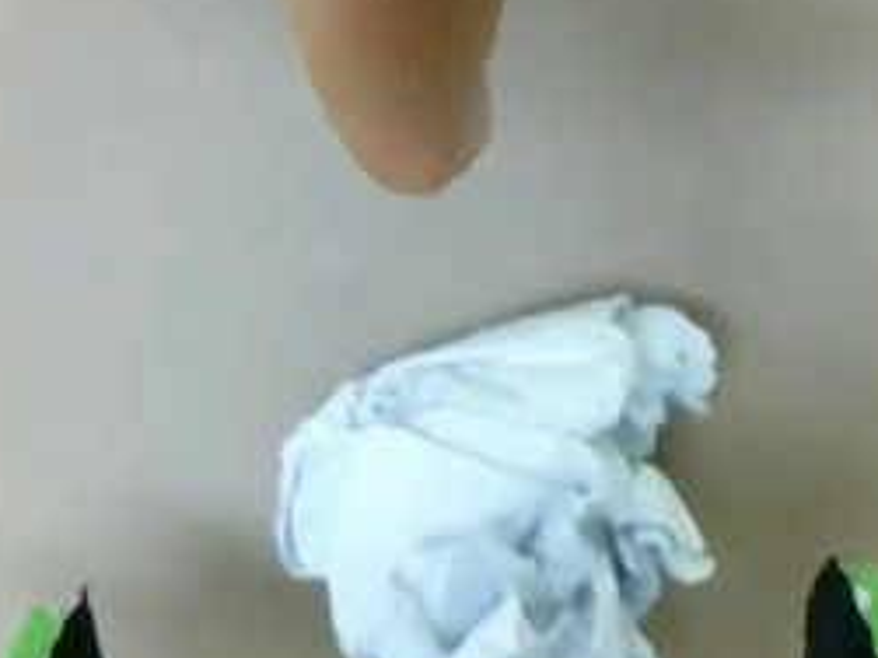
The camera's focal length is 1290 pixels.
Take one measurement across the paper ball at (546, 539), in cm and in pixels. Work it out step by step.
Real size ≈ 5.4 cm
Edge pixels: (274, 539), (701, 539)
Size in pixels = 701 - 274 = 427 px
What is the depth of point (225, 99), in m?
0.175
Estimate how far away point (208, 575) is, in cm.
17.9
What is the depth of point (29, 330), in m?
0.180
